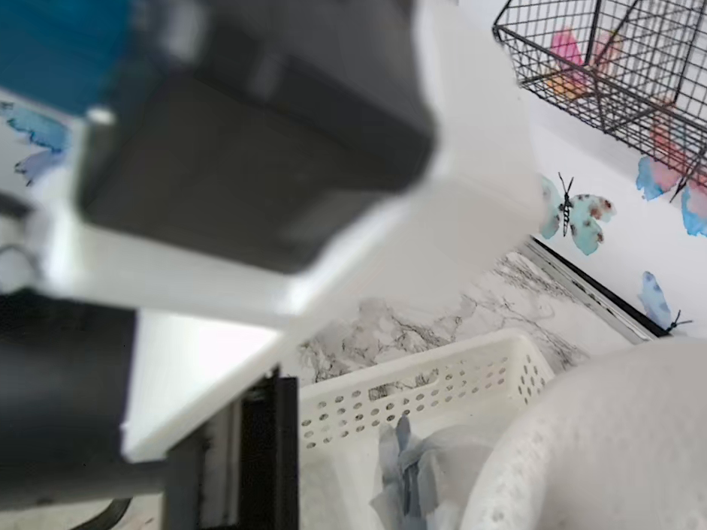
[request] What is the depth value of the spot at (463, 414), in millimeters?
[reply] 495
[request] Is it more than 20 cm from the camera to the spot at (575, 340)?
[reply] Yep
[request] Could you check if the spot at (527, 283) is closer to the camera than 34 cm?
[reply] Nope
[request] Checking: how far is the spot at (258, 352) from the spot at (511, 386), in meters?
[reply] 0.463
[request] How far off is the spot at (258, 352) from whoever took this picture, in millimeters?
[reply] 78
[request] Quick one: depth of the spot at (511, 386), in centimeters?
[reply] 49.3
